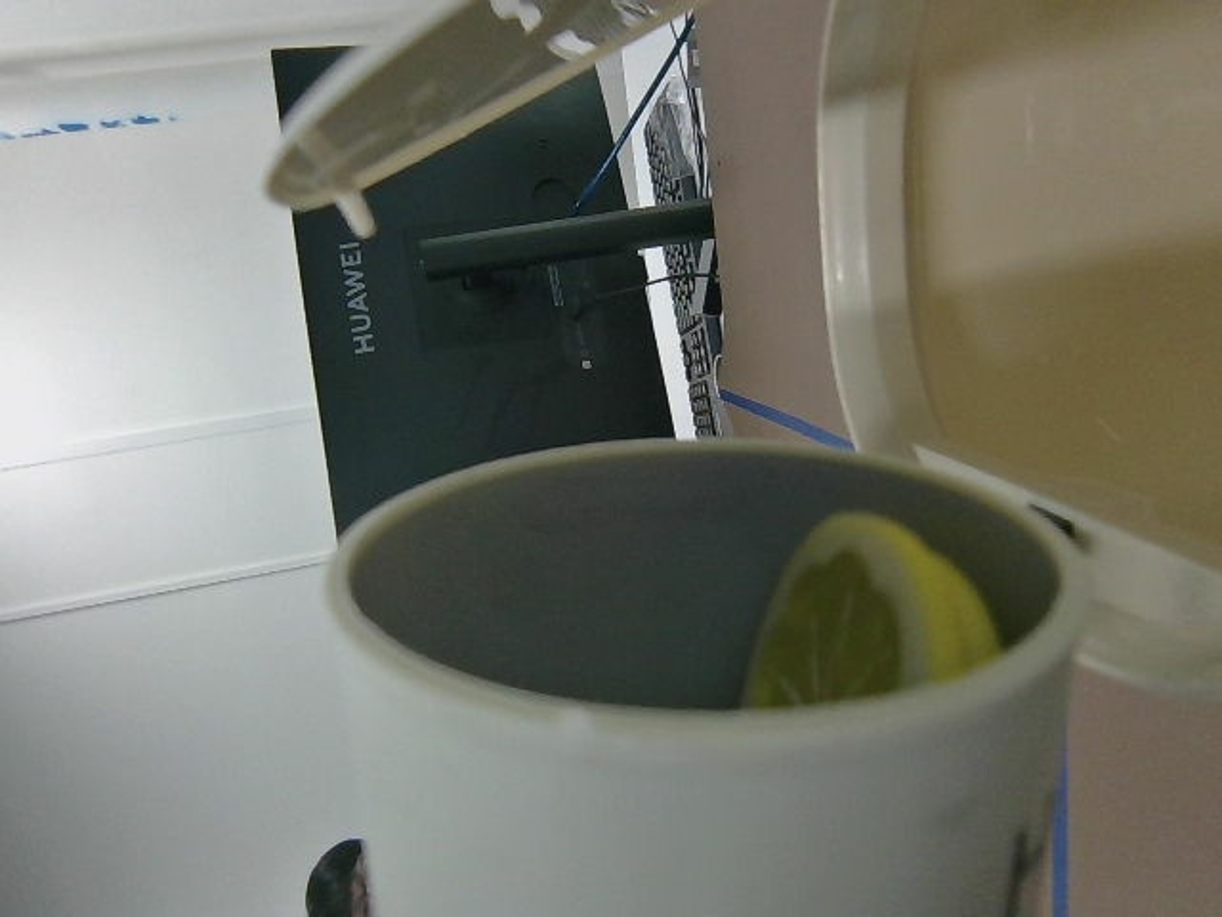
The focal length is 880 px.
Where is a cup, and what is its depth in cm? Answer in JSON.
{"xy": [688, 767], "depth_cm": 7.0}
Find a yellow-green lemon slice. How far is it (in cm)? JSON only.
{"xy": [869, 612], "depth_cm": 11.3}
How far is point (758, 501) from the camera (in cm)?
13.7
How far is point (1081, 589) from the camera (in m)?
0.101
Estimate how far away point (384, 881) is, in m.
0.095
